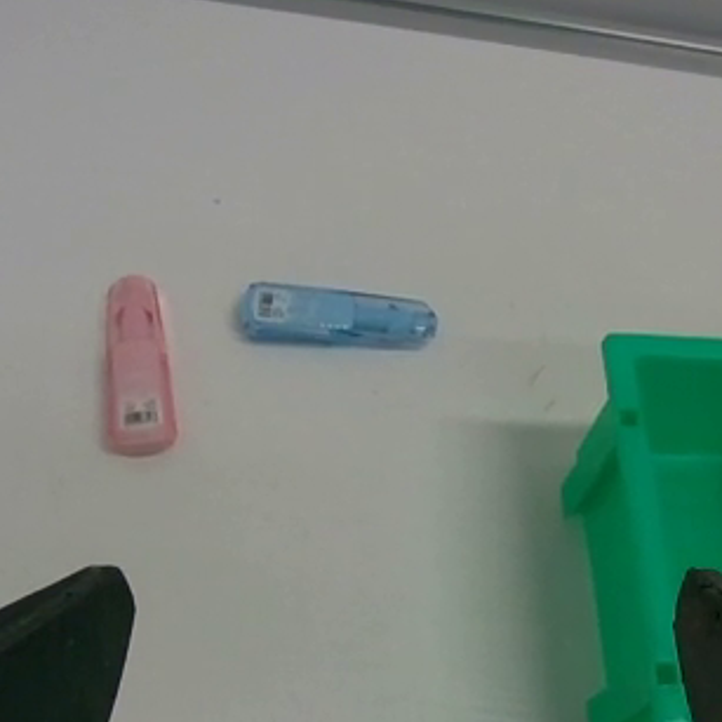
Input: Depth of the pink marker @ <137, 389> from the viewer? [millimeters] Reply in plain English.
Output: In camera coordinates, the pink marker @ <137, 389> has a depth of 369 mm.
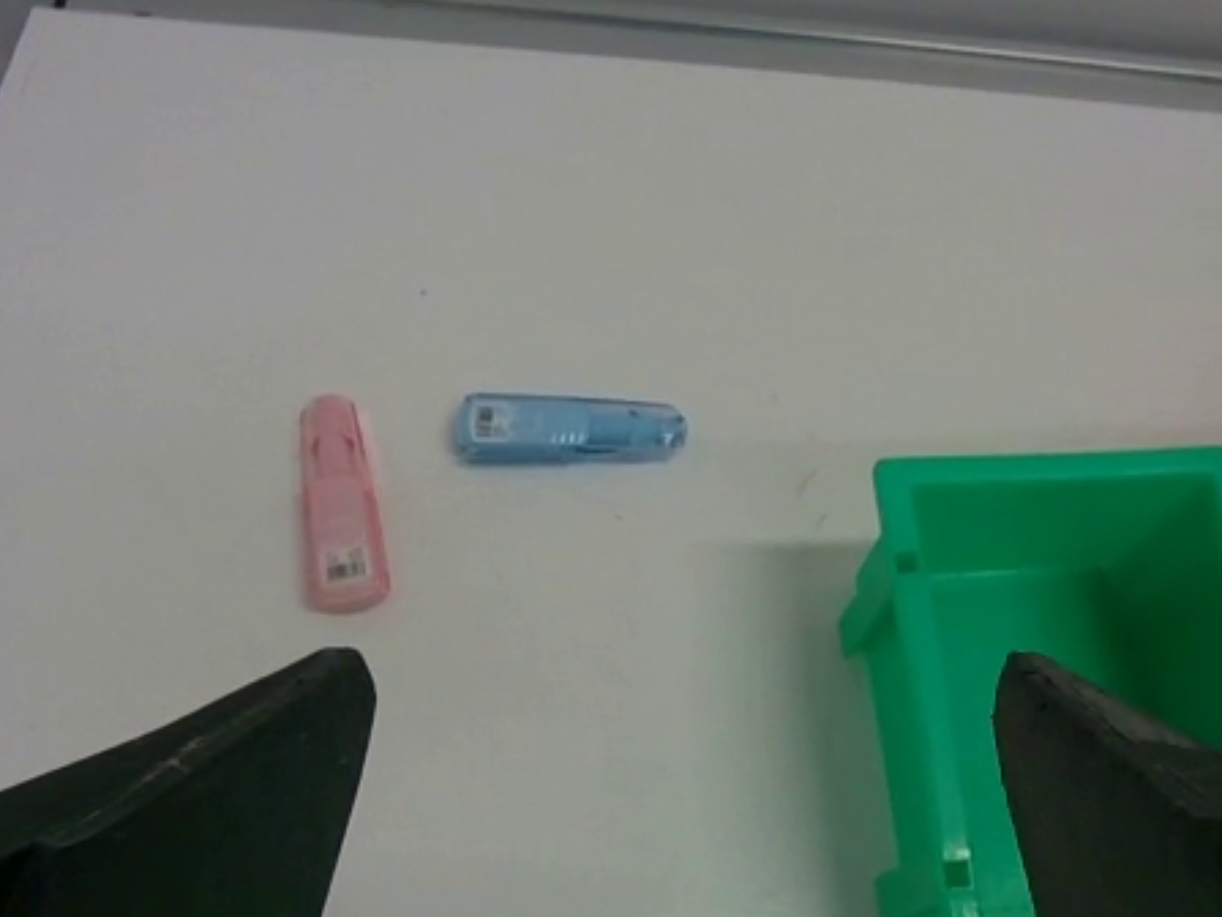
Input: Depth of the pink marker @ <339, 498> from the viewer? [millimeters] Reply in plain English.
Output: In camera coordinates, the pink marker @ <339, 498> has a depth of 376 mm.
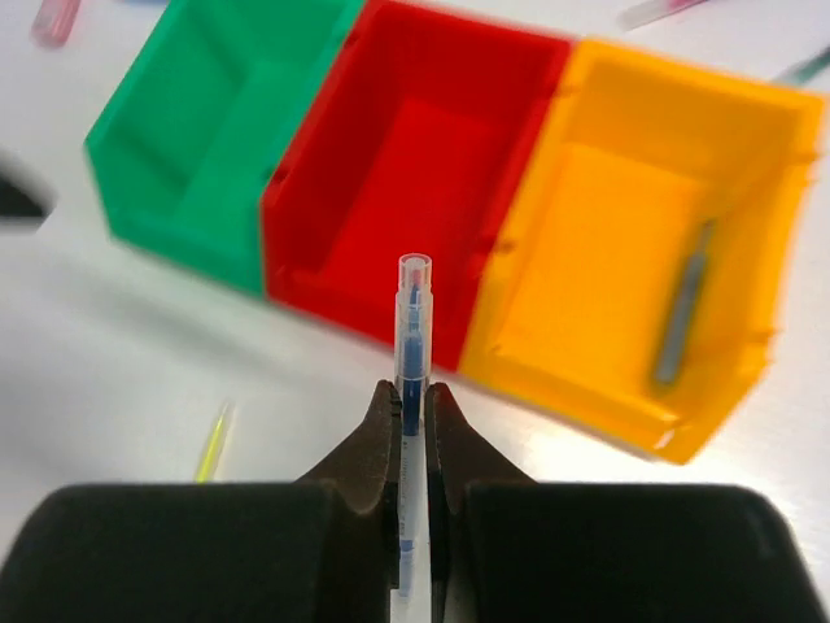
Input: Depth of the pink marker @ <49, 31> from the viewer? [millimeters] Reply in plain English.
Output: In camera coordinates, the pink marker @ <49, 31> has a depth of 411 mm.
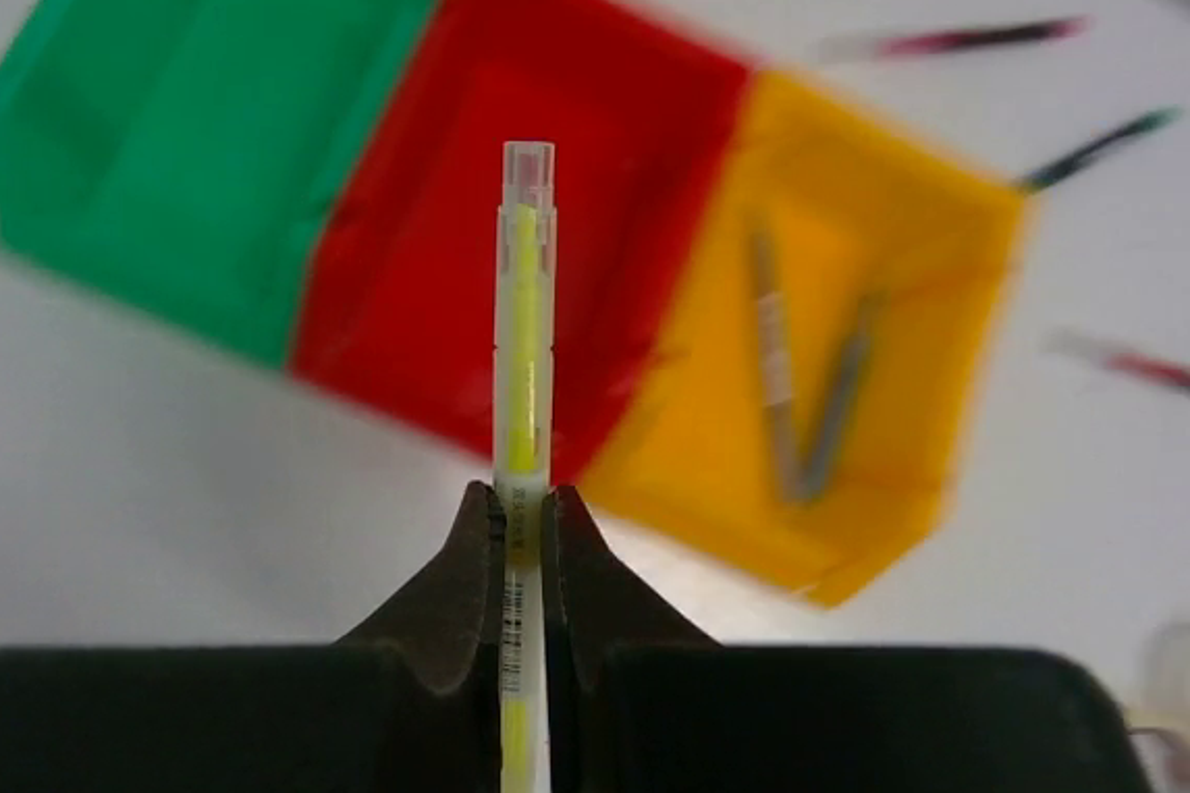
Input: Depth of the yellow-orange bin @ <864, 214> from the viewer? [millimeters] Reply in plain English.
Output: In camera coordinates, the yellow-orange bin @ <864, 214> has a depth of 361 mm.
